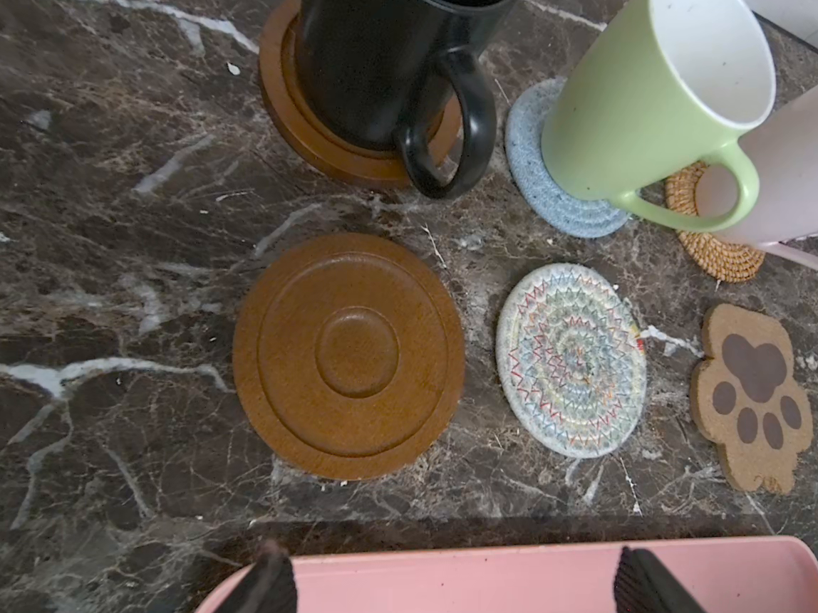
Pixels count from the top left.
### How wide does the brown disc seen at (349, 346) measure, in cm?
10.7 centimetres

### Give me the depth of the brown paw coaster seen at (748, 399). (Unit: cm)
33.4 centimetres

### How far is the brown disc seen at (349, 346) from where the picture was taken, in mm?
227 millimetres

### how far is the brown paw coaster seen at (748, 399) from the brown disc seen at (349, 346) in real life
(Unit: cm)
28.0 centimetres

